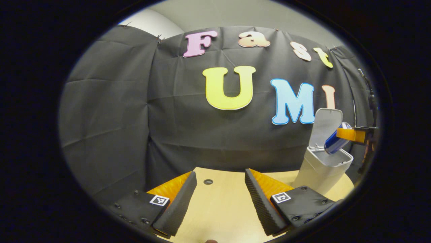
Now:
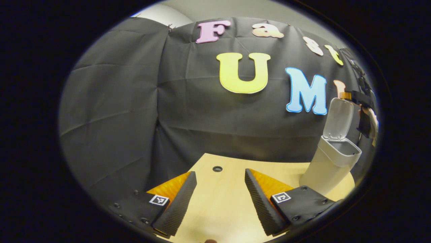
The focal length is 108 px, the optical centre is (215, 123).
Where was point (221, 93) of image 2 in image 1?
[208, 110]
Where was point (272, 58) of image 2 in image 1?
[258, 70]
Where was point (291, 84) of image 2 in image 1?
[277, 96]
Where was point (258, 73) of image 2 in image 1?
[243, 88]
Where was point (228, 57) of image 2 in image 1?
[213, 73]
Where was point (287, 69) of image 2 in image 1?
[272, 81]
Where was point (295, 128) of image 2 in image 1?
[282, 139]
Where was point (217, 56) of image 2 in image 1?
[203, 72]
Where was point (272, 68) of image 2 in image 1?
[257, 81]
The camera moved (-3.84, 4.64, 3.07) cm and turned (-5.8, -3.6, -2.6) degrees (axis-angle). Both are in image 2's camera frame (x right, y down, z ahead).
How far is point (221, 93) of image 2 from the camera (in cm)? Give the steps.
In image 1: (208, 110)
Lens distortion: too large to triangulate
Depth by eye ≈ 68.0 cm
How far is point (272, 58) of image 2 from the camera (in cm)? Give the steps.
In image 1: (258, 70)
Lens distortion: too large to triangulate
Depth by eye ≈ 53.7 cm
